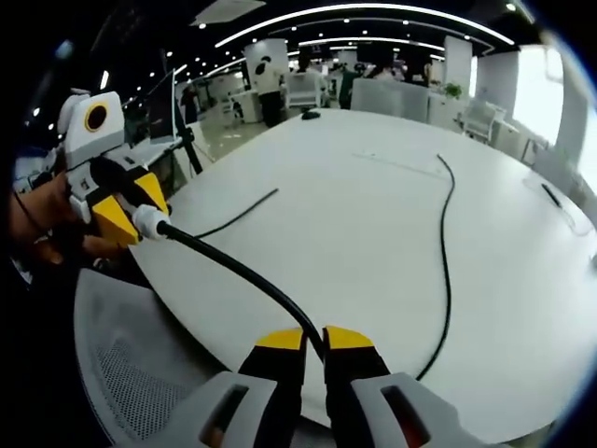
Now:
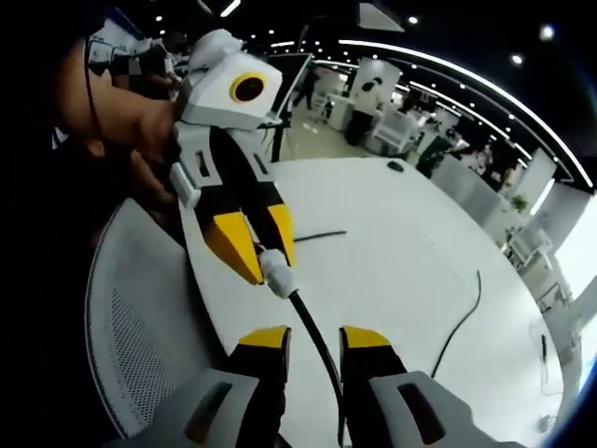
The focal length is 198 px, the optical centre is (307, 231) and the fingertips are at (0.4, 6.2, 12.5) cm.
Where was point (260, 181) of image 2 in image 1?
[128, 170]
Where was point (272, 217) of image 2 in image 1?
[139, 185]
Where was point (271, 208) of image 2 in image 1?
[138, 180]
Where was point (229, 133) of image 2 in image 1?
[103, 156]
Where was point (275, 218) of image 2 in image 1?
[142, 185]
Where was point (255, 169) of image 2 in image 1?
[123, 165]
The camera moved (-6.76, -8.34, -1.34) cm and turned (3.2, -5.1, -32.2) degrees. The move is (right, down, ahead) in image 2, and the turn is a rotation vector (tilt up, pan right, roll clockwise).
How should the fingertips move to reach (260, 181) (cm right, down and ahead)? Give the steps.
Match in image 1: (128, 170)
Lens distortion: too large to triangulate
Depth by eye ≈ 14.2 cm
Right of the camera ≈ -3.5 cm
Down from the camera ≈ -3.8 cm
Offset = (right, down, depth) − fingertips = (-3.5, -3.8, 14.2) − (0.4, 6.2, 12.5) = (-3.9, -10.0, 1.7) cm
Between the fingers? no
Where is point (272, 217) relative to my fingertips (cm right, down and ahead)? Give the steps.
Match in image 1: (139, 185)
Lens distortion: too large to triangulate
Depth by eye ≈ 13.6 cm
Right of the camera = (x − centre x) × depth ÷ focal length = (272 − 307) × 13.6 ÷ 198 = -2.4 cm
Down from the camera = (y − centre y) × depth ÷ focal length = (217 − 231) × 13.6 ÷ 198 = -1.0 cm
Offset = (right, down, depth) − fingertips = (-2.4, -1.0, 13.6) − (0.4, 6.2, 12.5) = (-2.8, -7.2, 1.1) cm
Between the fingers? no
